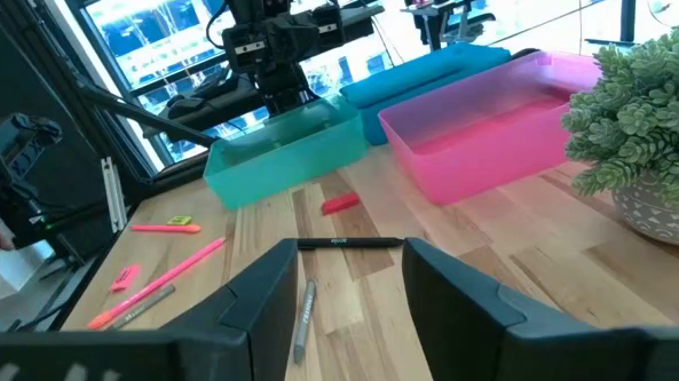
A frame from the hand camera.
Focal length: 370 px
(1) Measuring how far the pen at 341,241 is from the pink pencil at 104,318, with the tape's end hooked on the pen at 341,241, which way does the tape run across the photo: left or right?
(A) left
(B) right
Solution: (A)
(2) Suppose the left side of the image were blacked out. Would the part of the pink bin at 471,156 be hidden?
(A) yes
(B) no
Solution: (B)
